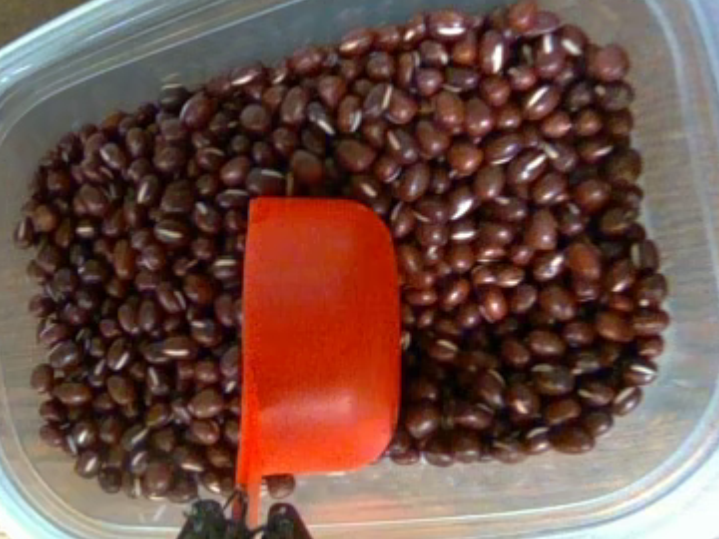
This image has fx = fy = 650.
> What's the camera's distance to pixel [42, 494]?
around 13.1 centimetres
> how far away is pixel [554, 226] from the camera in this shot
around 13.5 centimetres
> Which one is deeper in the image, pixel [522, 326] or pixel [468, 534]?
pixel [522, 326]
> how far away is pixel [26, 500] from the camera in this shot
around 12.8 centimetres
